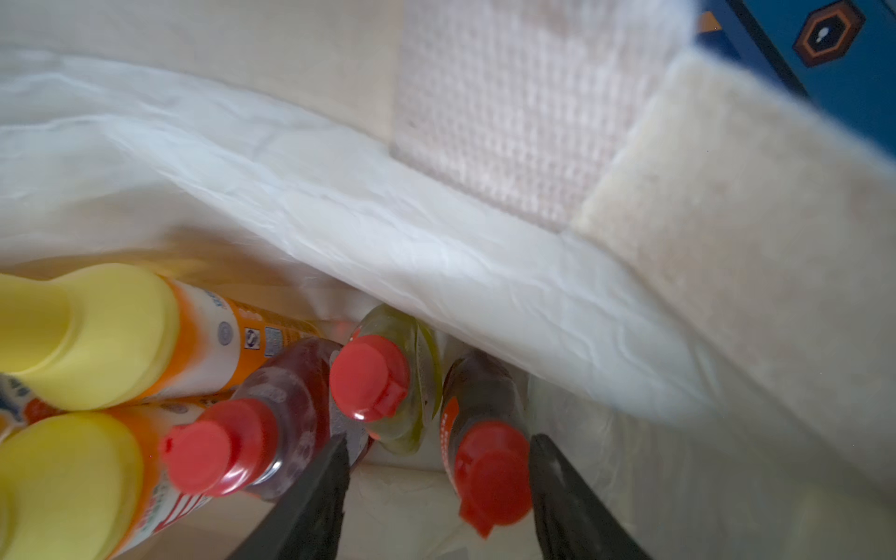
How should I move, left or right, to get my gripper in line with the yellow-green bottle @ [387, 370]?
left
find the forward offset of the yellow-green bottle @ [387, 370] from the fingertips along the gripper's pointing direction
0.7 in
